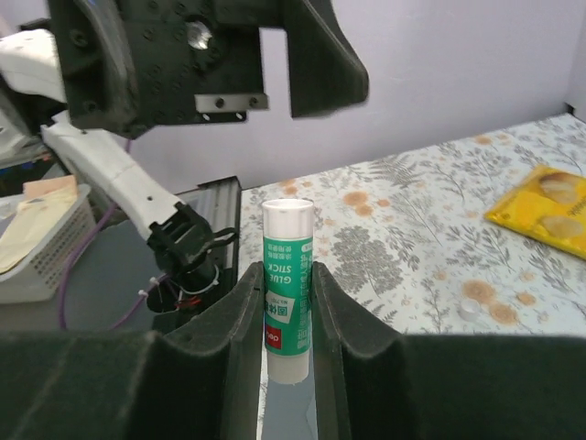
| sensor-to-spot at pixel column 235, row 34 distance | 20 cm |
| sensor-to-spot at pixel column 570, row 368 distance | 3 cm |
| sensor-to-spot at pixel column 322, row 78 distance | 17 cm |
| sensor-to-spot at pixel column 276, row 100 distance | 72 cm |
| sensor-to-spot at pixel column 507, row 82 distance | 74 cm |
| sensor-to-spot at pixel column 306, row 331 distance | 15 cm |
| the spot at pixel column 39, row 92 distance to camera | 40 cm |
